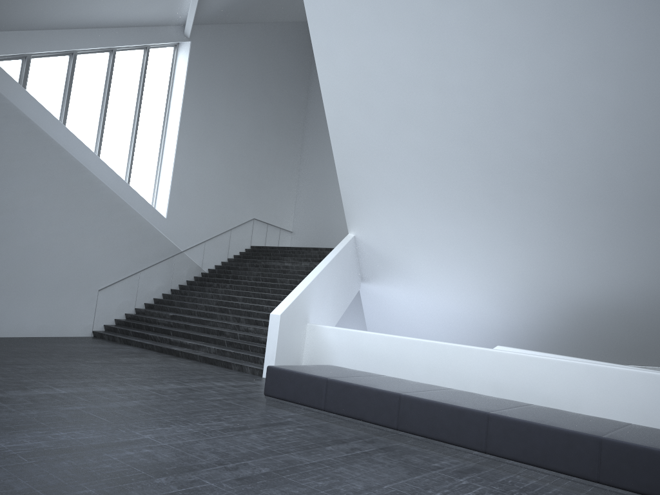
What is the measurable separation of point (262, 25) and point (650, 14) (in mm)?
17321

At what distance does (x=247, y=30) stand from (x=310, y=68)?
5504 mm

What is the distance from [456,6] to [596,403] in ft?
22.5

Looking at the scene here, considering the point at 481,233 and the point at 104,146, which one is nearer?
the point at 481,233

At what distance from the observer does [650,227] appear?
10.1 metres

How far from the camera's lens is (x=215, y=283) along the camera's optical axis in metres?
18.2

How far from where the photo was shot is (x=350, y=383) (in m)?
7.47

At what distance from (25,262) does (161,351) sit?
12.7 feet

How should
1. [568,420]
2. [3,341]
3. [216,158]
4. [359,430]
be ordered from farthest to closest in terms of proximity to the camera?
1. [216,158]
2. [3,341]
3. [359,430]
4. [568,420]

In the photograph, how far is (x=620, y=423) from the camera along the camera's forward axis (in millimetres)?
6538

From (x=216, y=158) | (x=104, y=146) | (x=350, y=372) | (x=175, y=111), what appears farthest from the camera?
(x=216, y=158)

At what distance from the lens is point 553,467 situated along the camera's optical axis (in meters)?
5.77

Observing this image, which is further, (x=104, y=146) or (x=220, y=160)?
(x=220, y=160)

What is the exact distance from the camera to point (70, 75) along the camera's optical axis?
15.0 meters

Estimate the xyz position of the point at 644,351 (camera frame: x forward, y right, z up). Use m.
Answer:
(12.29, 6.77, -2.24)

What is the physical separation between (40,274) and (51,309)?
943 millimetres

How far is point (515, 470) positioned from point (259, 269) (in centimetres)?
1388

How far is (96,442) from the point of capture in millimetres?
5468

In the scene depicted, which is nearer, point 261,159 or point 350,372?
point 350,372

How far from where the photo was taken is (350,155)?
14406mm

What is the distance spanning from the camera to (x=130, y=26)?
635 inches

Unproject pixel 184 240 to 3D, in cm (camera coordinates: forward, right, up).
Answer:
(1894, -482, 25)

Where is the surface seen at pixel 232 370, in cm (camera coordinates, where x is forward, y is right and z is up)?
(1184, -201, -254)
